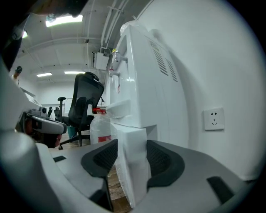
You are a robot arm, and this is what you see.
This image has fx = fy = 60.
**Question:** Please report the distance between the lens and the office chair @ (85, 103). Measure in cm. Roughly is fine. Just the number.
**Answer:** 72

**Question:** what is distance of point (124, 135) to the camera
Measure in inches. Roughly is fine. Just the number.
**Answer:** 3

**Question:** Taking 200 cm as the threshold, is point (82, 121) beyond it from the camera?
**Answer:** No

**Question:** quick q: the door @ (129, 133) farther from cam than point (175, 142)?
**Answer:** No

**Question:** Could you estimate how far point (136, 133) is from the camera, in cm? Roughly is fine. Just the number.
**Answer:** 9

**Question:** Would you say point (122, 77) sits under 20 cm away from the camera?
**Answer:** No

